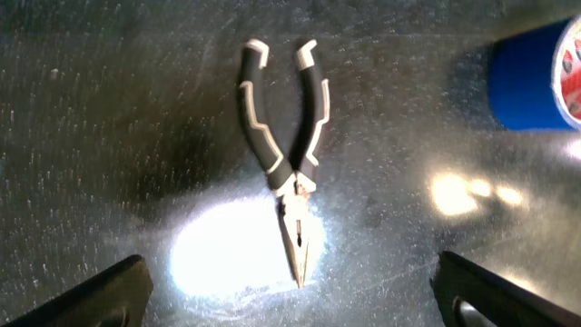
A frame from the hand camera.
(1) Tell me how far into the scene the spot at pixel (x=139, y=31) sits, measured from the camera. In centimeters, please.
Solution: 16.7 centimeters
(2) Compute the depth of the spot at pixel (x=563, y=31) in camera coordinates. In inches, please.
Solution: 8.8 inches
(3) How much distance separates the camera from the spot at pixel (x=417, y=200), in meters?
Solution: 0.250 meters
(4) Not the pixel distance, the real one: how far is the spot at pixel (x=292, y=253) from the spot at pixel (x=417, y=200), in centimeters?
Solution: 12.1 centimeters
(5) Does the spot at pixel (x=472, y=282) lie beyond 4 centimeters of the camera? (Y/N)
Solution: Y
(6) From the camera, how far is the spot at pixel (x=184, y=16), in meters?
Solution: 0.176 meters
